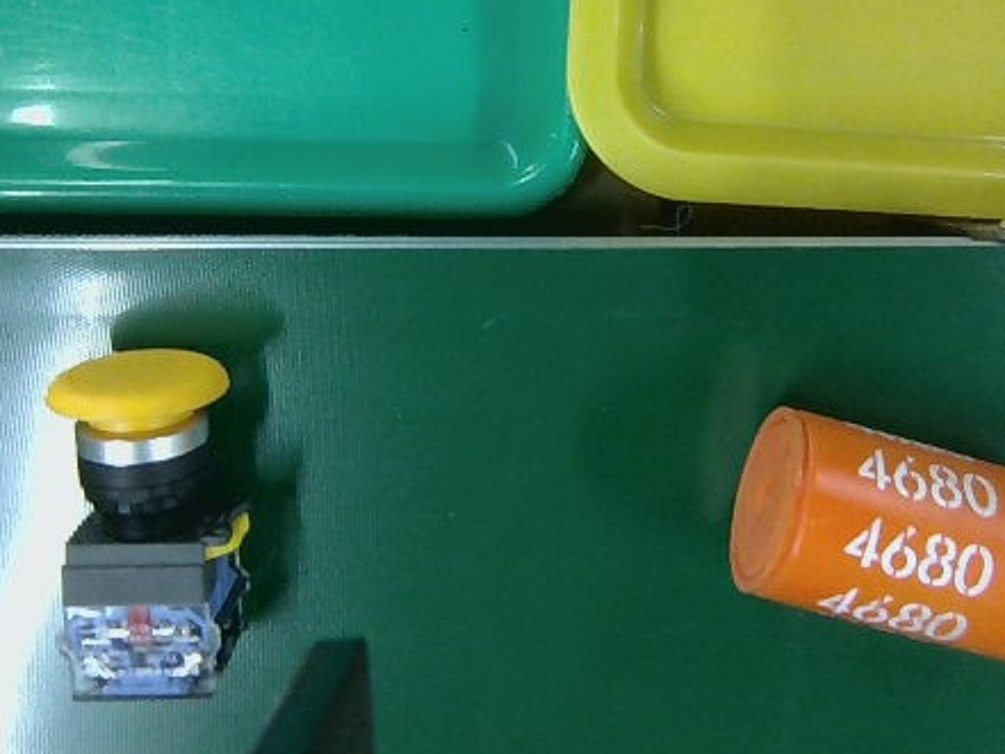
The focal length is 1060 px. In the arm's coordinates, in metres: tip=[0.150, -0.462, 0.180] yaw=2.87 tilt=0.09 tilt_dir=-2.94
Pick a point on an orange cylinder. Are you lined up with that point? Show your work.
Orange cylinder: at (878, 529)
Going straight down, the gripper lands at: (618, 466)
Gap right in the image: about 0.056 m
Gap up in the image: about -0.006 m
Image right, in the arm's axes = (cos(yaw), sin(yaw)) = (cos(2.87), sin(2.87)) = (-0.963, 0.268)
Image up, in the arm's axes = (-sin(yaw), cos(yaw)) = (-0.268, -0.963)
Move = gap right * image right + gap up * image up = 0.056 * (-0.963, 0.268) + (-0.006) * (-0.268, -0.963) = (-0.052, 0.021) m
Target = tip + move = (0.150, -0.462) + (-0.052, 0.021) = (0.098, -0.441) m
Distance to move = sqrt((-0.052)^2 + 0.021^2) = 0.056 m
Lined up (within 0.02 m)? 0.056 >= 0.02, so no
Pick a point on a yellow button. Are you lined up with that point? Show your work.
Yellow button: at (128, 392)
Going straight down, the gripper lands at: (618, 466)
Gap right in the image: about -0.113 m
Gap up in the image: about 0.028 m
Image right, in the arm's axes = (cos(yaw), sin(yaw)) = (cos(2.87), sin(2.87)) = (-0.963, 0.268)
Image up, in the arm's axes = (-sin(yaw), cos(yaw)) = (-0.268, -0.963)
Move = gap right * image right + gap up * image up = -0.113 * (-0.963, 0.268) + 0.028 * (-0.268, -0.963) = (0.101, -0.057) m
Target = tip + move = (0.150, -0.462) + (0.101, -0.057) = (0.251, -0.519) m
Distance to move = sqrt(0.101^2 + (-0.057)^2) = 0.116 m
Lined up (within 0.02 m)? 0.116 >= 0.02, so no
